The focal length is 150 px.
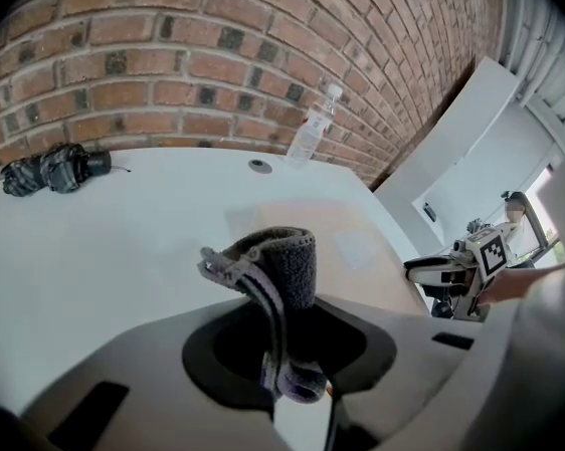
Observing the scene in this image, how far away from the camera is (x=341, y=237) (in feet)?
0.623

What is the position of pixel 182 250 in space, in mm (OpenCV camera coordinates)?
(-127, 33, 174)

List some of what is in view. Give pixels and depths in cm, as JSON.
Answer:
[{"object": "cloth", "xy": [279, 271], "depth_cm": 7.6}]

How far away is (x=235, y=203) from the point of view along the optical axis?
0.252 m

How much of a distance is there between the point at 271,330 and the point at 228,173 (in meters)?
0.288

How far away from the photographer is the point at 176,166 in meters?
0.244

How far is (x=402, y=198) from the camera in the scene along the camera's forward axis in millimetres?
867

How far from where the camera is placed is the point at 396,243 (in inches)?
16.30

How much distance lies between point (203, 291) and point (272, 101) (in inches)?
15.86

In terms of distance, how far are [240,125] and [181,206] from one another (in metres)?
0.244

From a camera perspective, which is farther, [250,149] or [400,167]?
[400,167]

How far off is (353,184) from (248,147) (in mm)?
396

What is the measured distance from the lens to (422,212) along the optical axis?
86.8 cm

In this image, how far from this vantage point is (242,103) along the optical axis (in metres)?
0.275

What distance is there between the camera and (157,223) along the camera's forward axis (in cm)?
17.6

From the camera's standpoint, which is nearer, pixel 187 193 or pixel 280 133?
pixel 187 193

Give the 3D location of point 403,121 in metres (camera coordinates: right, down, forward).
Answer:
(0.620, -0.534, 0.553)

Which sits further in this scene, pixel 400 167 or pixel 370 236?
pixel 400 167
